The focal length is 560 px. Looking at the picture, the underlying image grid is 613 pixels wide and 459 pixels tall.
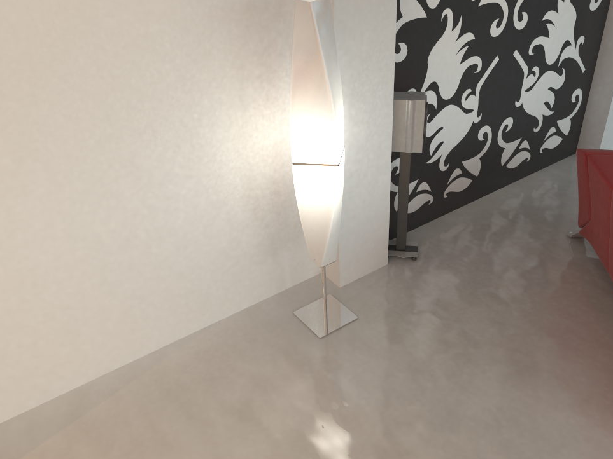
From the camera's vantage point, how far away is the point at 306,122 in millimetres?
2583

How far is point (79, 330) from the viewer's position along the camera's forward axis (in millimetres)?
2843

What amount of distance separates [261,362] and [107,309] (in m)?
0.85

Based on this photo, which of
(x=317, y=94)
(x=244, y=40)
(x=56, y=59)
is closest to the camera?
(x=56, y=59)

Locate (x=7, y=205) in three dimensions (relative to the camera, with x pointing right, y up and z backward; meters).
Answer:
(-1.25, 0.10, -2.38)

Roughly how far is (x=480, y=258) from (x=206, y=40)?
2263mm

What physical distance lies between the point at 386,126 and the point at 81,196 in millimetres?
1656

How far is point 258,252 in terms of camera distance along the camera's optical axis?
10.9 feet

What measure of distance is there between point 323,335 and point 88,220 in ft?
4.60

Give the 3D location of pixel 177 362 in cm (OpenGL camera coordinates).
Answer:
(-70, -73, -309)

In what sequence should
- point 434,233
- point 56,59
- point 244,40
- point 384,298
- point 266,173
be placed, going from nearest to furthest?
point 56,59 < point 244,40 < point 266,173 < point 384,298 < point 434,233

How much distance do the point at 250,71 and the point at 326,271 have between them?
142 centimetres

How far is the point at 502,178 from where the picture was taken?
4.48 metres

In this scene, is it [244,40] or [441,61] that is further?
[441,61]

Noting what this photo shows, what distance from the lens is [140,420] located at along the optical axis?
9.11 feet

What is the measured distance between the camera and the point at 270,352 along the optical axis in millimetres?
3120

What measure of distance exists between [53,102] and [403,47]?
6.38 ft

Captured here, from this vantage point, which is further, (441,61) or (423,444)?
(441,61)

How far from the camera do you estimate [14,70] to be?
7.17 ft

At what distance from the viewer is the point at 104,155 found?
8.30 feet

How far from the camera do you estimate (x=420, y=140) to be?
10.8 feet

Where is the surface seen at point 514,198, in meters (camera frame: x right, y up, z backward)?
(1.63, 0.25, -4.39)
